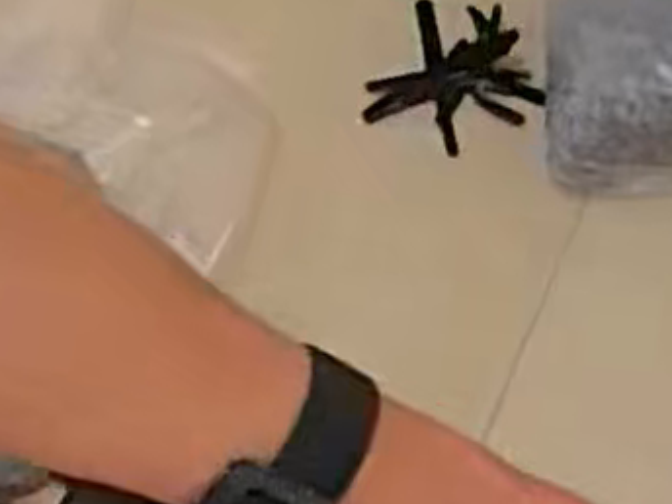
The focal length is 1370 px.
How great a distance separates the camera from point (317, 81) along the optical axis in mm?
1260

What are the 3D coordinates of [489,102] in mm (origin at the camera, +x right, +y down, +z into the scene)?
(136, -133, 1206)

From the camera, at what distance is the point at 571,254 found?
113.5 cm

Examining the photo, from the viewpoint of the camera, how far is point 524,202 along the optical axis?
1.164 meters

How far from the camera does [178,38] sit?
4.378 ft

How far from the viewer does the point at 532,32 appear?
1200 millimetres

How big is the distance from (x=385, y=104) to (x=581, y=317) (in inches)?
10.54

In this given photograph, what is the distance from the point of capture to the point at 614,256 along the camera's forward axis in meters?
1.126

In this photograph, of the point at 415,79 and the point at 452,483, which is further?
the point at 415,79

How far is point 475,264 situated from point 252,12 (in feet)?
1.183

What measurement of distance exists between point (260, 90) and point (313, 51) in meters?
0.060

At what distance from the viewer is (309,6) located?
1.311 meters

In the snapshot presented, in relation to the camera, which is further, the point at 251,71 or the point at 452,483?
the point at 251,71

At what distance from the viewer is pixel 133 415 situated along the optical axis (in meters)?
0.307

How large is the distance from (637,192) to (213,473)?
867 millimetres

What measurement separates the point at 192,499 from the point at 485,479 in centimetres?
7.7

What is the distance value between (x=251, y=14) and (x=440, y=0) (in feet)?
0.678

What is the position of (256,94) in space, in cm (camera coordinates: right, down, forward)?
(-7.1, -14.5, 127.5)

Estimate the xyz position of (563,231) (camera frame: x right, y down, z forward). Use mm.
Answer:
(194, -17, 1149)

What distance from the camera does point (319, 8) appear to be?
1301 mm
